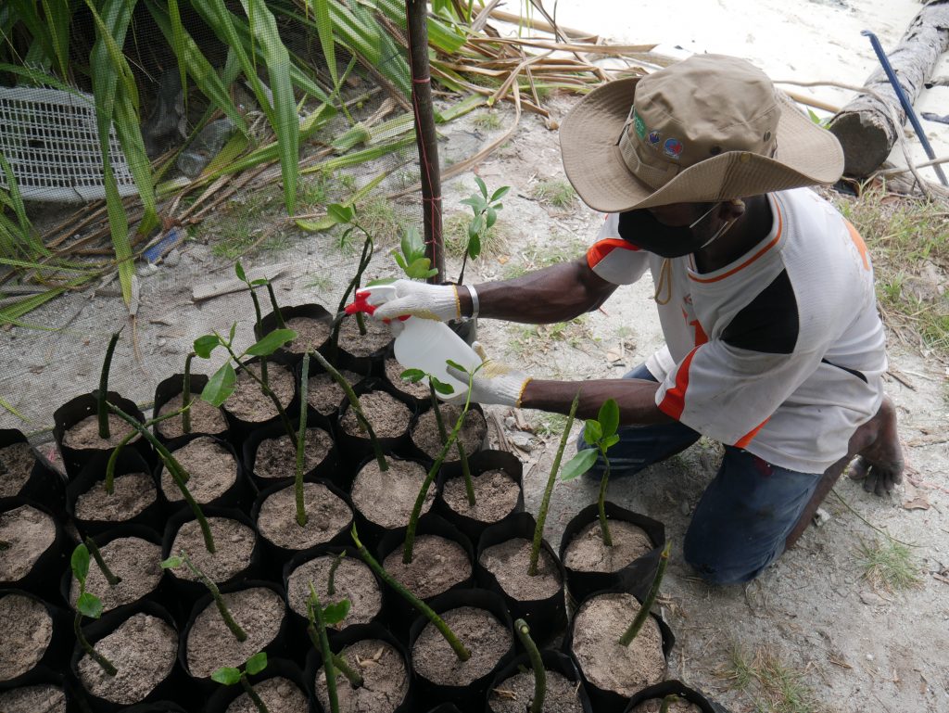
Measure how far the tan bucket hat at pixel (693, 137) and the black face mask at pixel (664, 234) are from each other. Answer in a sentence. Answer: I get 0.15 meters.
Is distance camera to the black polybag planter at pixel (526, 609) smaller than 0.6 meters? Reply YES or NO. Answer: NO
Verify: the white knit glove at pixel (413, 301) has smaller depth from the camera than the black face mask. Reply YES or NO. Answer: NO
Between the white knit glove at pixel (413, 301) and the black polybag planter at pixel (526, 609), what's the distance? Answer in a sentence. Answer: They're about 0.49 meters apart.
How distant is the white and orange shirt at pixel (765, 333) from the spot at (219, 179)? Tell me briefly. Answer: Just about 1.38 meters.
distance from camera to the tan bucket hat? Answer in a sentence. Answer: The tan bucket hat sits about 1.24 meters away.
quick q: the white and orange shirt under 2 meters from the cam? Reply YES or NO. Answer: YES
